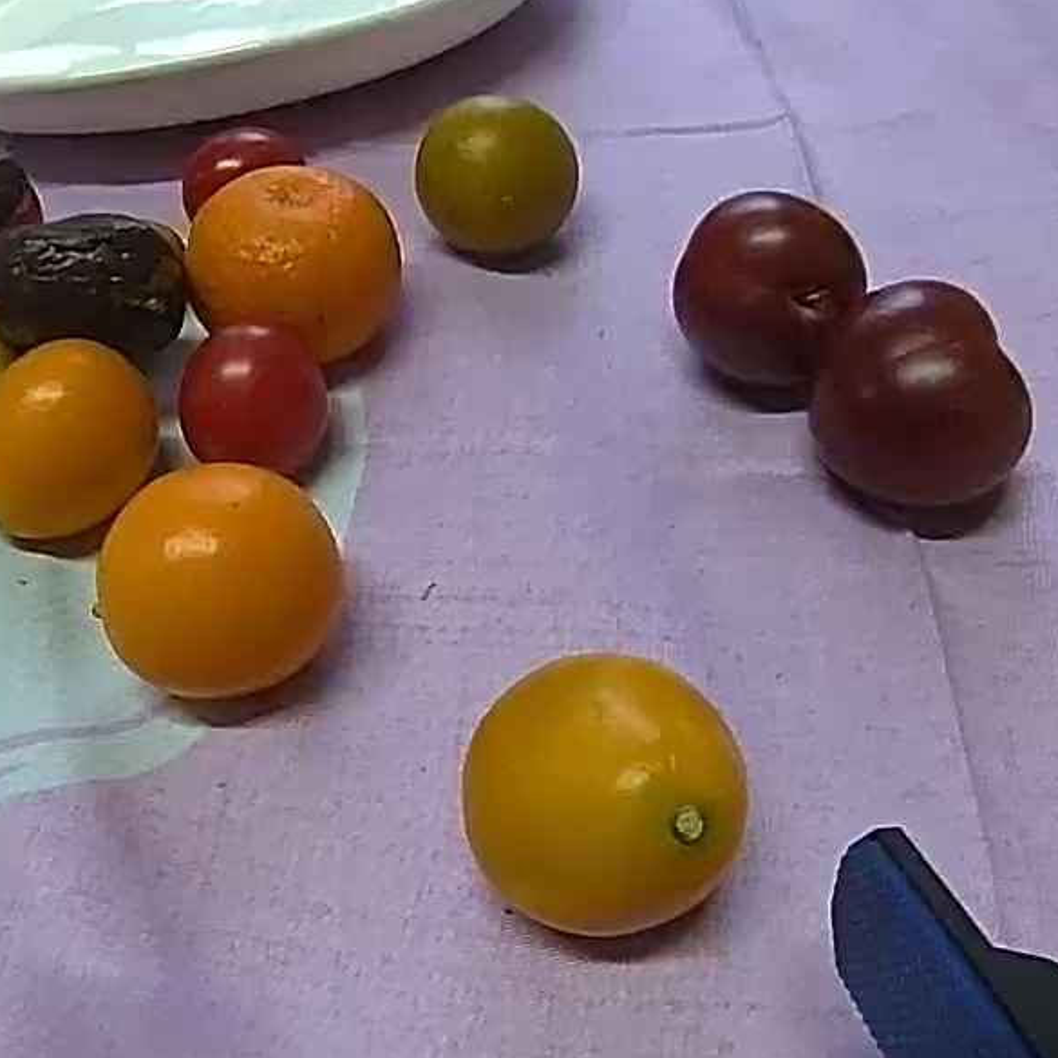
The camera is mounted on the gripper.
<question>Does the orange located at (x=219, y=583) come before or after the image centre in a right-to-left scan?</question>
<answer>After</answer>
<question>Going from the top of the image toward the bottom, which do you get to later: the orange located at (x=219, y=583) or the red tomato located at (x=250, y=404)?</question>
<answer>The orange</answer>
